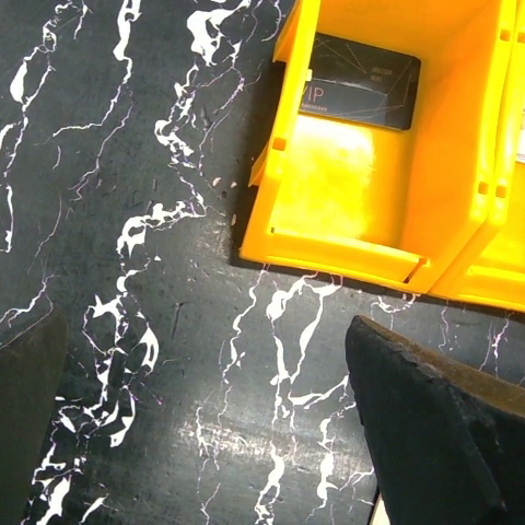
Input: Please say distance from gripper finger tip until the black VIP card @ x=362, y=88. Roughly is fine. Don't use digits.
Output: Twenty-five centimetres
